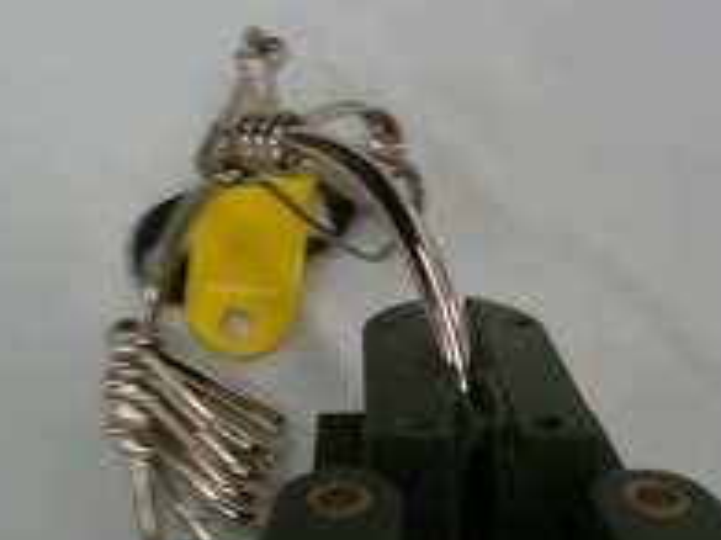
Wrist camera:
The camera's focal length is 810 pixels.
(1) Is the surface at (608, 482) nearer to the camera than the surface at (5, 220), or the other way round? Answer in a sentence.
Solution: It looks like the surface at (608, 482) is nearer.
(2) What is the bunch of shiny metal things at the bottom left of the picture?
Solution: A bunch of metal clips or pins
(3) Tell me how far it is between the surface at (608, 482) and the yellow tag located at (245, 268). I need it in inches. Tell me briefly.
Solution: About 3.7 inches, straight-line.
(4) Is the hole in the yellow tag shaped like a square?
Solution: No, the hole in the yellow tag is round.
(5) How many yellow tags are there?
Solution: One
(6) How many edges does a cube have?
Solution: Twelve
